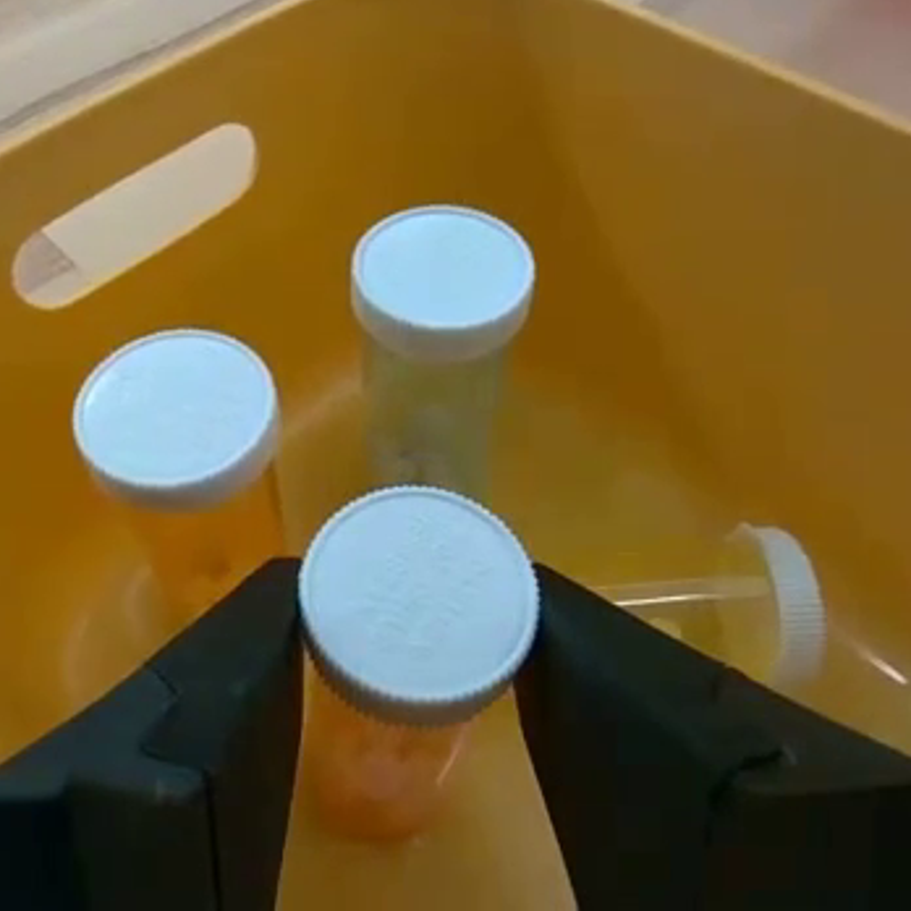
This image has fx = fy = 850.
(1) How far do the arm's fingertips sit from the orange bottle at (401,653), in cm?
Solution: 2.4 cm in a straight line.
